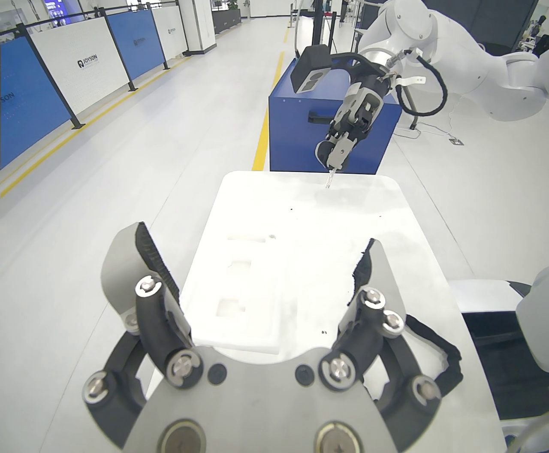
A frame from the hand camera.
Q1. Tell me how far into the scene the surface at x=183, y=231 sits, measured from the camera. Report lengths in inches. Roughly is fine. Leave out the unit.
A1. 54

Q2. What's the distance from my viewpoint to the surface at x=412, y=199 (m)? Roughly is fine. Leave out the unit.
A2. 1.51

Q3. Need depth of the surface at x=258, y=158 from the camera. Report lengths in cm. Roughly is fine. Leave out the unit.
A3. 190

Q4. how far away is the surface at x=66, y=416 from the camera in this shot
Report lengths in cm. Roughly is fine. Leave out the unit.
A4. 71

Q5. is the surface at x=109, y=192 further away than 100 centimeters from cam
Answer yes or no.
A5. yes

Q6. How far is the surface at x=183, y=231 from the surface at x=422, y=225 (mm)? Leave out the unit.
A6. 1606

